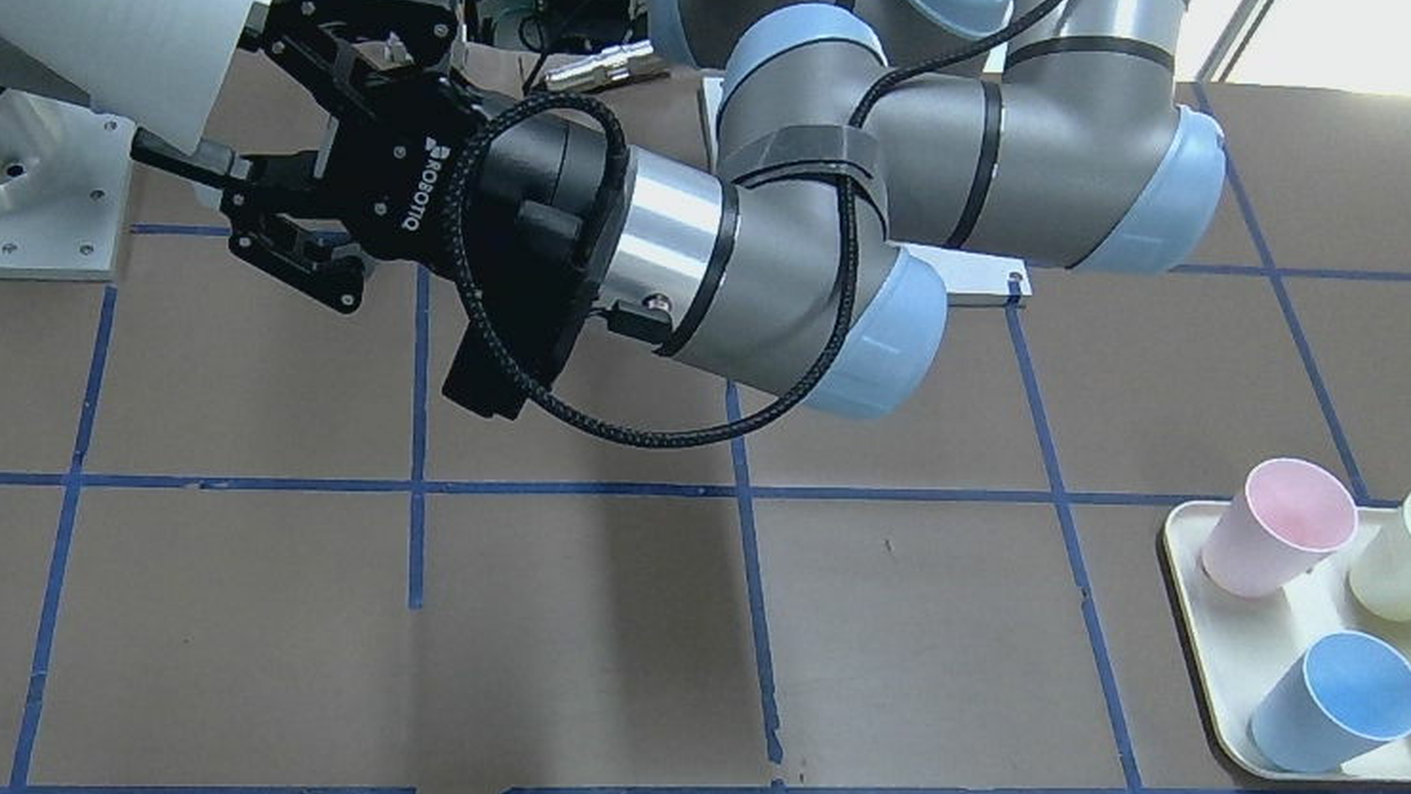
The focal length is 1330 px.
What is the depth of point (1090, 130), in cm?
58.1
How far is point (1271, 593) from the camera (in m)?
0.945
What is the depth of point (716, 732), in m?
0.883
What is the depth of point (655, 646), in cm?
91.1
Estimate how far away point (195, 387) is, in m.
1.005
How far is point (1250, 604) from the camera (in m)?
0.944
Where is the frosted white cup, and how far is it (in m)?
(139, 19), 0.448 m
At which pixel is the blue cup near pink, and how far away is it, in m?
(1349, 692), 0.876 m
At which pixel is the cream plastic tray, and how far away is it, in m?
(1303, 682), 0.844 m
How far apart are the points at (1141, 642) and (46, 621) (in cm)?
76.2
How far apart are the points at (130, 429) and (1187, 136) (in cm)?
71.4
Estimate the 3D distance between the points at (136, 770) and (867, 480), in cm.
56.0
